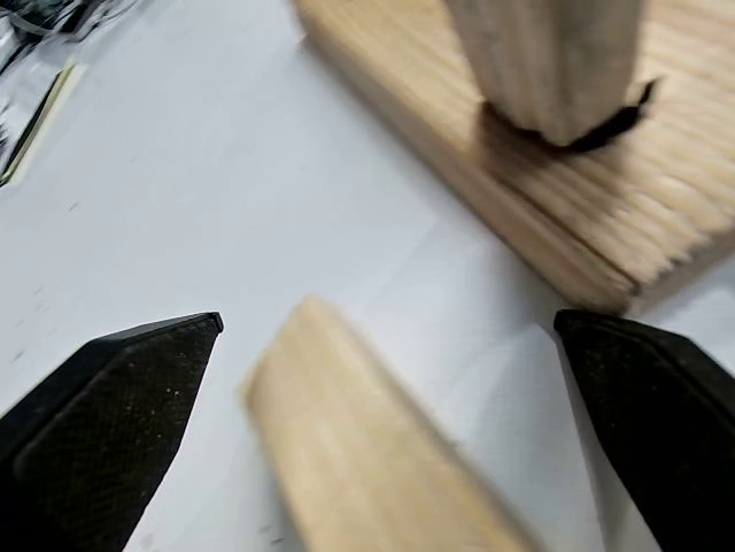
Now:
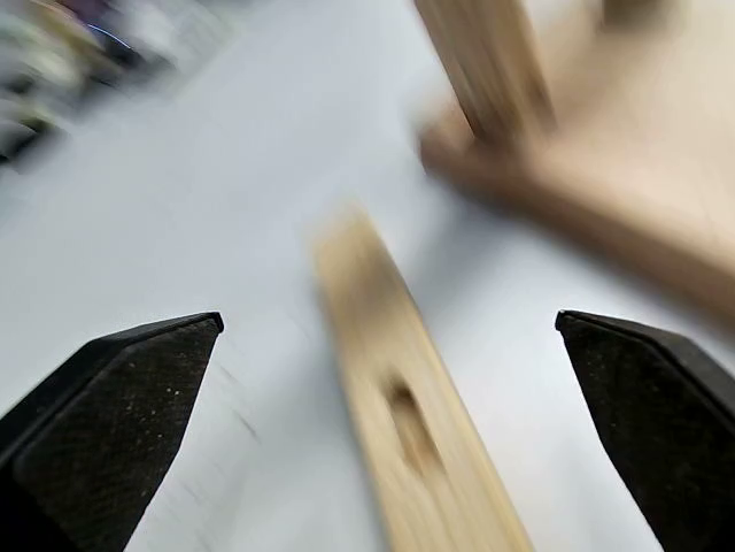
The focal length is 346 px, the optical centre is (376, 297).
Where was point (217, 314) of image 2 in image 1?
on the gripper
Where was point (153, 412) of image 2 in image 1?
on the gripper
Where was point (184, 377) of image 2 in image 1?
on the gripper
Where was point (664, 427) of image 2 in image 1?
on the gripper
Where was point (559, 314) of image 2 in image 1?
on the gripper
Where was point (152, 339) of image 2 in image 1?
on the gripper
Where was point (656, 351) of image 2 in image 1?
on the gripper
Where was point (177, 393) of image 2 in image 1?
on the gripper
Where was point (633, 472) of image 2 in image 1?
on the gripper
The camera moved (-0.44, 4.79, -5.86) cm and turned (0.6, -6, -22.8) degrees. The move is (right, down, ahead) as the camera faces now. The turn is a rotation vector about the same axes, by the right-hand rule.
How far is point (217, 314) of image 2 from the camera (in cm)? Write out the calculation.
In image 1: it moves with the camera, so can't triangulate
Estimated depth ≈ 9.7 cm
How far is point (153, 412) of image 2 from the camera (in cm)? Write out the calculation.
In image 1: it moves with the camera, so can't triangulate
Estimated depth ≈ 7.1 cm
